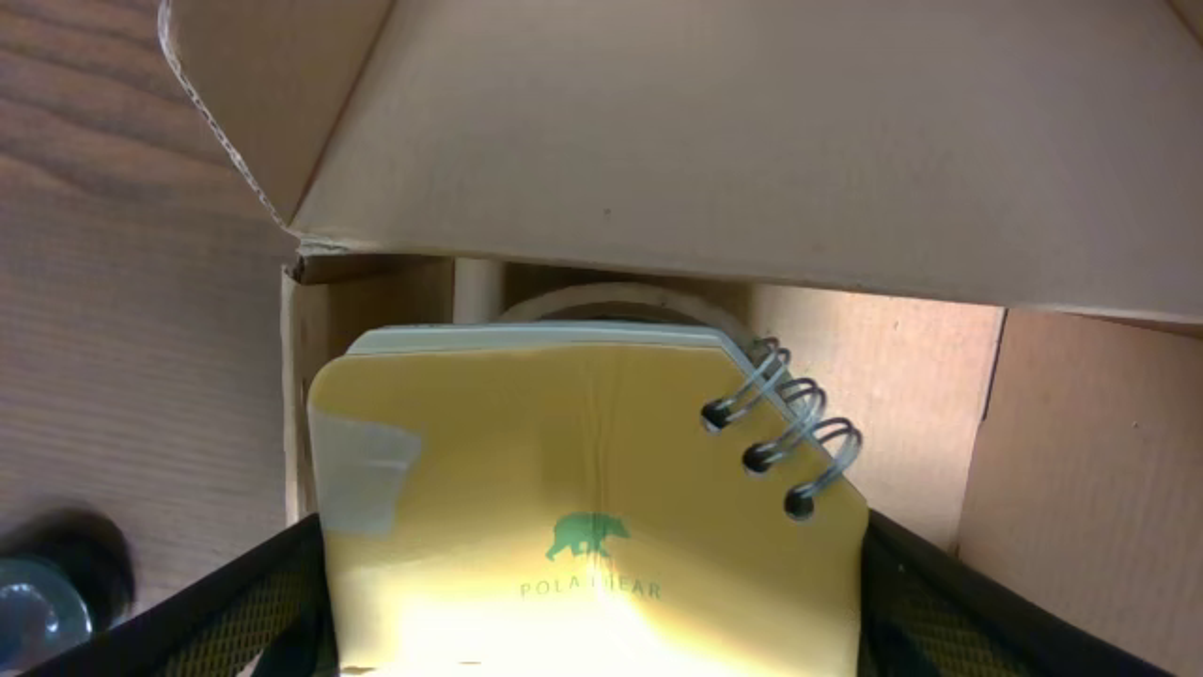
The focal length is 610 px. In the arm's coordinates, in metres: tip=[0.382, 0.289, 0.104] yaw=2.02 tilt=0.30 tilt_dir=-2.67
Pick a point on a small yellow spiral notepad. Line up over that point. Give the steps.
Small yellow spiral notepad: pixel (561, 542)
Going straight down, the gripper lands at: (594, 560)
Error right in the image ≈ -0.005 m
Error up in the image ≈ 0.004 m
Image right, in the arm's axes = (cos(yaw), sin(yaw)) = (cos(2.02), sin(2.02)) = (-0.434, 0.901)
Image up, in the arm's axes = (-sin(yaw), cos(yaw)) = (-0.901, -0.434)
Move = error right × image right + error up × image up = -0.005 × (-0.434, 0.901) + 0.004 × (-0.901, -0.434) = (-0.001, -0.006) m
Goal = tip + move = (0.382, 0.289) + (-0.001, -0.006) = (0.381, 0.283) m
Distance to move = √((-0.001)² + (-0.006)²) = 0.006 m
Lined up already (within 0.02 m)? 0.006 < 0.02, so yes
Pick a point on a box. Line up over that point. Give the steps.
Box: pixel (925, 149)
Going straight down, the gripper lands at: (594, 560)
Error right in the image ≈ 0.065 m
Error up in the image ≈ 0.068 m
Image right, in the arm's axes = (cos(yaw), sin(yaw)) = (cos(2.02), sin(2.02)) = (-0.434, 0.901)
Image up, in the arm's axes = (-sin(yaw), cos(yaw)) = (-0.901, -0.434)
Move = error right × image right + error up × image up = 0.065 × (-0.434, 0.901) + 0.068 × (-0.901, -0.434) = (-0.089, 0.029) m
Goal = tip + move = (0.382, 0.289) + (-0.089, 0.029) = (0.293, 0.318) m
Distance to move = √((-0.089)² + 0.029²) = 0.094 m
Lined up already (within 0.02 m)? 0.094 ≥ 0.02, so no
